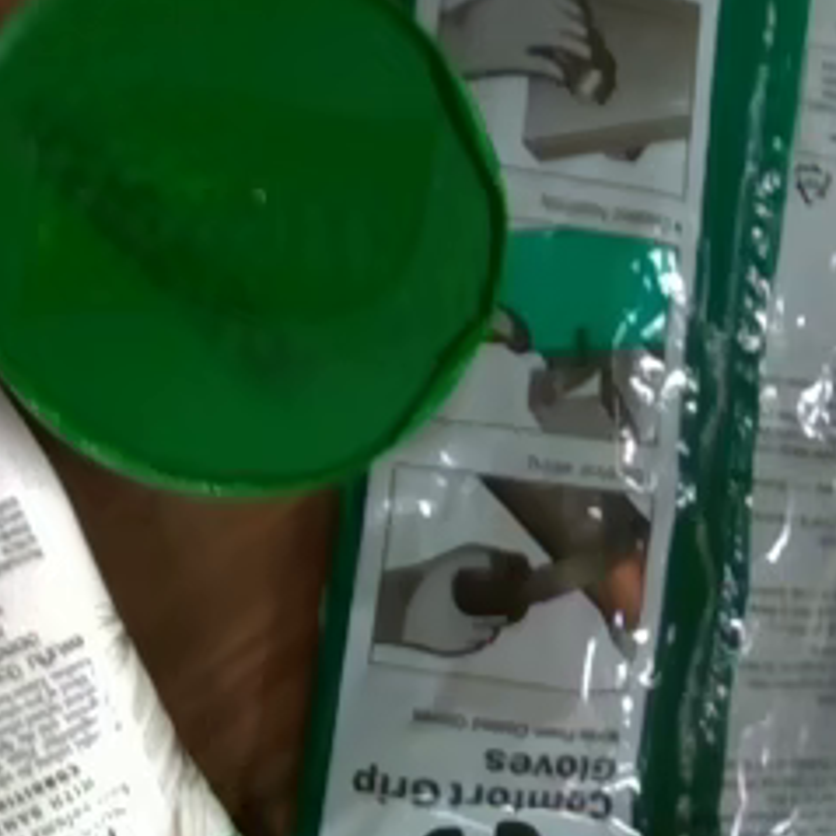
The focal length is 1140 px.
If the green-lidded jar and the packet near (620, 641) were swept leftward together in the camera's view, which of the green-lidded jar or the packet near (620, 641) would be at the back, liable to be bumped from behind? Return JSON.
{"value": "the packet"}
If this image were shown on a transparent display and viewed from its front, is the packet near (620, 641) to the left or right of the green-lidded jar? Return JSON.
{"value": "right"}
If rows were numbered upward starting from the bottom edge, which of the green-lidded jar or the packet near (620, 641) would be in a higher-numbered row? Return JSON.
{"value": "the green-lidded jar"}
